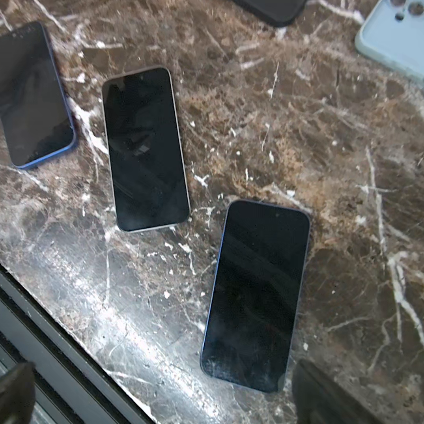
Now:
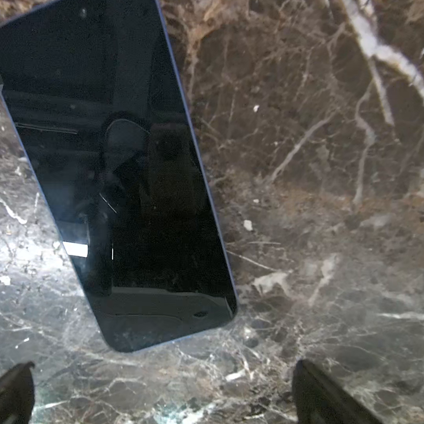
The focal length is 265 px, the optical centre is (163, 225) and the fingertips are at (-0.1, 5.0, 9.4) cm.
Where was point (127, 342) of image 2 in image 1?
[212, 369]
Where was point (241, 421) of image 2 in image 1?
out of view
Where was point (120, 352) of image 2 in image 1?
[203, 373]
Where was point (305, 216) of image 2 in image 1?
[338, 361]
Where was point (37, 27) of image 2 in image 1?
[255, 208]
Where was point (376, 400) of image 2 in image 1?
out of view
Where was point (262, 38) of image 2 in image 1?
[347, 264]
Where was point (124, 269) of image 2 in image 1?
[235, 329]
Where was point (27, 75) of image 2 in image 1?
[240, 224]
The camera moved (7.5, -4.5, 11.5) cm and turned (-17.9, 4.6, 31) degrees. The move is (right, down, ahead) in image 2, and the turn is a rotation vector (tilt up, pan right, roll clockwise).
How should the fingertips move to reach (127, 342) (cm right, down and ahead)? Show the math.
In image 1: (212, 369)
Lens distortion: small
Corrected for the turn = (212, 369) rotated by (17.9, -4.6, -31) degrees = (227, 242)
Disparity in x = 227 − 127 = 100 px
Pixels from centre = 227 − 163 = 64 px
Depth = (focal length × move right − pixels from centre × move ahead) ÷ disparity = (265 × 7.5 − 64 × 11.5) ÷ 100 = (1987.5 − 736) ÷ 100 = 1251.5 ÷ 100 = 12.5 cm
Right of the camera ≈ -1.7 cm
Down from the camera ≈ 5.2 cm
From the fingertips = (right, down, depth) − fingertips = (-1.7, 5.2, 12.5) − (-0.1, 5.0, 9.4) = (-1.6, 0.2, 3.1) cm
Between the fingers? no
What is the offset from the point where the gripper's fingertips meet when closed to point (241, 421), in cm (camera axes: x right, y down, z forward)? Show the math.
In image 1: out of view, so can't triangulate
Estimated depth ≈ 15.3 cm
Right of the camera ≈ 4.5 cm
Down from the camera ≈ 10.6 cm
From the fingertips = (right, down, depth) − fingertips = (4.5, 10.6, 15.3) − (-0.1, 5.0, 9.4) = (4.6, 5.6, 5.9) cm
Between the fingers? no
